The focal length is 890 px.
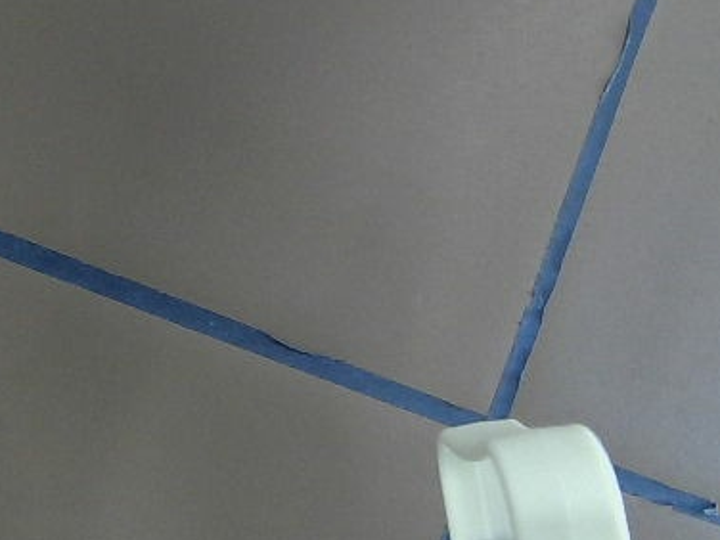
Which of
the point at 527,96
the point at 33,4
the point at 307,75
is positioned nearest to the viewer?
the point at 33,4

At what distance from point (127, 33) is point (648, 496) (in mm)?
310

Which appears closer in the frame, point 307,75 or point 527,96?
point 307,75

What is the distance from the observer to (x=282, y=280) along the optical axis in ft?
1.230

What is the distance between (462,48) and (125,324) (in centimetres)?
18.7

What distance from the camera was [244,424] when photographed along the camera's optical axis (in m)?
0.369

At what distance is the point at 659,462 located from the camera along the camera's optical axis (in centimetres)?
42.2

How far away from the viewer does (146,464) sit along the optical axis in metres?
0.357

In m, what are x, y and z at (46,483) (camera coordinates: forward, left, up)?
(0.347, 0.125, -0.085)

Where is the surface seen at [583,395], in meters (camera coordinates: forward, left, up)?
(0.412, -0.103, -0.058)

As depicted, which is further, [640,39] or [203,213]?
[640,39]

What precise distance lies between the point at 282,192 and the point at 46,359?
0.117m

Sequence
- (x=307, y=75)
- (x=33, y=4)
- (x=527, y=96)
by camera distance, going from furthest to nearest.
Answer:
1. (x=527, y=96)
2. (x=307, y=75)
3. (x=33, y=4)

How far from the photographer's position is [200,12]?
1.208 ft

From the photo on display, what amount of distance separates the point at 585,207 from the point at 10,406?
0.263 metres

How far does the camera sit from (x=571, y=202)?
412 millimetres

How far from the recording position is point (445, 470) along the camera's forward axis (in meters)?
0.200

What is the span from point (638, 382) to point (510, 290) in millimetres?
78

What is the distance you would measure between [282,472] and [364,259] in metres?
0.098

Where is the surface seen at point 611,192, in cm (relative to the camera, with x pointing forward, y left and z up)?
(41.7, -11.5, 3.5)

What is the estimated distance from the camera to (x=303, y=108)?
37.9 centimetres

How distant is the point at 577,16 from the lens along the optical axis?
1.357 ft

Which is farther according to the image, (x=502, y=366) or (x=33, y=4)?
(x=502, y=366)
